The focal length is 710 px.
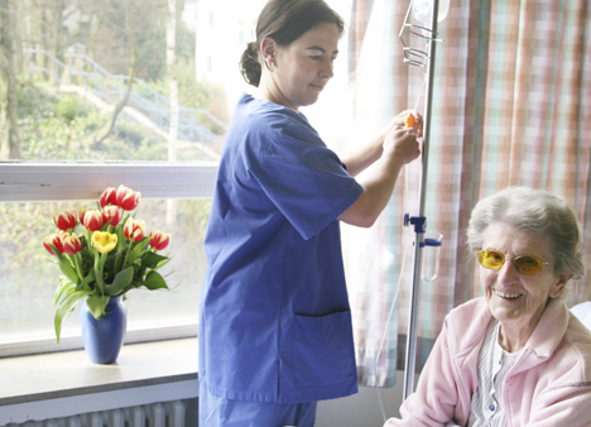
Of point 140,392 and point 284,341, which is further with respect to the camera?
point 140,392

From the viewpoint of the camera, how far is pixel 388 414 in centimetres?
262

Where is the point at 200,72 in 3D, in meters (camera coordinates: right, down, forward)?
(-0.34, -0.50, 2.53)

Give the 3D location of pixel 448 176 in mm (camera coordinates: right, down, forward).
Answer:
(518, -125, 2371)

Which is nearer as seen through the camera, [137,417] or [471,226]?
[471,226]

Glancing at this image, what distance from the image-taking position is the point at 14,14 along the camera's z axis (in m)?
2.25

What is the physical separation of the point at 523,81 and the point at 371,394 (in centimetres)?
125

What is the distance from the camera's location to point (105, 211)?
2.15m

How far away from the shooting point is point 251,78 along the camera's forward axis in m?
2.02

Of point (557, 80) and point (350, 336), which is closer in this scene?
point (350, 336)

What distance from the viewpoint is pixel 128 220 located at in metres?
2.17

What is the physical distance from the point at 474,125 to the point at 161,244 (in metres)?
1.13

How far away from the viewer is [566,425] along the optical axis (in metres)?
1.28

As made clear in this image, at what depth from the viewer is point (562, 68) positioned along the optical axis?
2.52 m

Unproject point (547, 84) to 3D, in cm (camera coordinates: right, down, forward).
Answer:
(89, -46, 249)

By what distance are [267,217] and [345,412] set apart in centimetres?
110

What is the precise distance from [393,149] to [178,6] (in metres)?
1.09

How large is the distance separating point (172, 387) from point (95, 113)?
3.08 ft

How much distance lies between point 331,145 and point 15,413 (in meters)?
1.29

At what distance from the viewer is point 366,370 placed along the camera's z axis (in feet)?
7.70

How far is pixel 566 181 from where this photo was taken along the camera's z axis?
2.54 meters
